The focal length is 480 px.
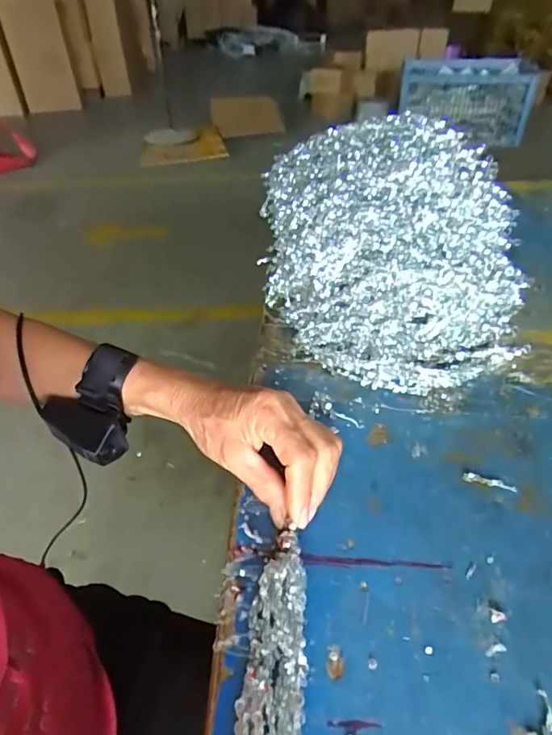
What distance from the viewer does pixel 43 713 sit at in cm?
29.6

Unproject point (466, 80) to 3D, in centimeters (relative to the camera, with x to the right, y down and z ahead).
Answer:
(95.5, -143.6, 241.1)

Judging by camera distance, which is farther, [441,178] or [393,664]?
[441,178]

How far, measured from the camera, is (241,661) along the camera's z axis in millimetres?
257

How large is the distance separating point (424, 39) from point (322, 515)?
262.2cm

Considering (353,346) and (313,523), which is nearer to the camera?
(313,523)

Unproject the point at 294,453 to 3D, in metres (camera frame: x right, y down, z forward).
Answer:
(0.012, 0.053, 0.299)

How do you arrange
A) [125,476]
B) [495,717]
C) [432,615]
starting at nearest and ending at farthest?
1. [495,717]
2. [432,615]
3. [125,476]

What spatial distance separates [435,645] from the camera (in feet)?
0.854

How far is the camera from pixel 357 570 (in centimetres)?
29.6

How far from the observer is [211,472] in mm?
1249

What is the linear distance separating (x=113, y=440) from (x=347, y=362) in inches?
8.08

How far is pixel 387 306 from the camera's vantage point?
1.377 ft

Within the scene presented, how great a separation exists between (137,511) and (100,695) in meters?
0.821

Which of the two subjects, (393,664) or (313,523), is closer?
(393,664)

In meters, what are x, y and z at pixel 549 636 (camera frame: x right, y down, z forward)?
(0.150, 0.147, 0.264)

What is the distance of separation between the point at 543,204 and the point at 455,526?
581 mm

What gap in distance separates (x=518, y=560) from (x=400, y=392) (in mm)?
162

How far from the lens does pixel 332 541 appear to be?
31.1 centimetres

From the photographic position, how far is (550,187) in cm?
74.8

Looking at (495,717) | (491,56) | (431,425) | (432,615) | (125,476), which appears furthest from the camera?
(491,56)

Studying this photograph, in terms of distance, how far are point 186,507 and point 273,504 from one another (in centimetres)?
90.7

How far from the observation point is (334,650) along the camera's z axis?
26.1 centimetres
